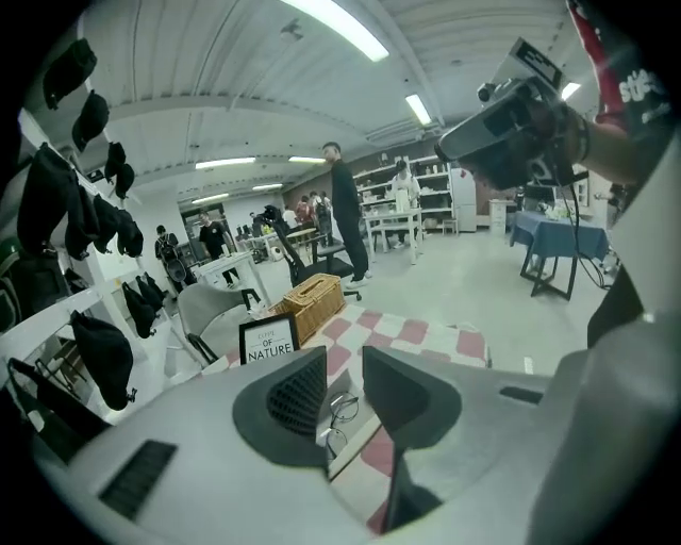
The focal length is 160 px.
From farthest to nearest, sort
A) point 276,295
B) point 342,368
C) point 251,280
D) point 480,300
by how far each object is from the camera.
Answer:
point 251,280 → point 276,295 → point 480,300 → point 342,368

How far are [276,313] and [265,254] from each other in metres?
4.745

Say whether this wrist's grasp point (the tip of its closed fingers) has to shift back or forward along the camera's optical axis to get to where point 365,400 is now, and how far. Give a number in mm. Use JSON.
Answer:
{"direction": "forward", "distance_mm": 144}

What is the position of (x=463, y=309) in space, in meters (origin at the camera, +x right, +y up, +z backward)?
(1.100, -0.358, -1.241)

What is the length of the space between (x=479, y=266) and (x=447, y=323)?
1261 millimetres

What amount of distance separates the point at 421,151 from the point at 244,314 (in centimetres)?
501.9

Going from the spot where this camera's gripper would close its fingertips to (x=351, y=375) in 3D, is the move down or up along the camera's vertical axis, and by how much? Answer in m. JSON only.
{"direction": "down", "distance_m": 0.178}

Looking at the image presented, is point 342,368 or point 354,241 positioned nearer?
point 342,368

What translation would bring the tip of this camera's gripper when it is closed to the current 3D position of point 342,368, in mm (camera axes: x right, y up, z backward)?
(-9, -175, -226)

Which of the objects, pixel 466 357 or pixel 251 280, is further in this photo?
pixel 251 280

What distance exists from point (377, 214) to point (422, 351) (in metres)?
2.320

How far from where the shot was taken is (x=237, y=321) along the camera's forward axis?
1.796 meters

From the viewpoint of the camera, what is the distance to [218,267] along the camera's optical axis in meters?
1.414

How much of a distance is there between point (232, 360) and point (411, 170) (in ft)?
15.037

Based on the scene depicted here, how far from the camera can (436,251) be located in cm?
256.0

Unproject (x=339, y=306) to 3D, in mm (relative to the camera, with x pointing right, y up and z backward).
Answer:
(-9, -126, -550)

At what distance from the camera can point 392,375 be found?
7.1 cm

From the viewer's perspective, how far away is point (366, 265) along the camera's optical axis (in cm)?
191.9

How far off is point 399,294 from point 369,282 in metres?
0.477

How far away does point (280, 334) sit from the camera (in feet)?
1.150

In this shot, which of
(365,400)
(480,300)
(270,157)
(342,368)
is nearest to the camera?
(365,400)

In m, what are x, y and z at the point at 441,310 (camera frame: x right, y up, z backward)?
(0.900, -0.370, -1.313)

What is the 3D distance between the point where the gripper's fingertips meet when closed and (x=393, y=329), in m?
0.347

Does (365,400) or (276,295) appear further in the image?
(276,295)

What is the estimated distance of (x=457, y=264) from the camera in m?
2.002

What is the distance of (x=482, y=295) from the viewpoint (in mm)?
1307

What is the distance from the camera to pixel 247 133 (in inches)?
85.83
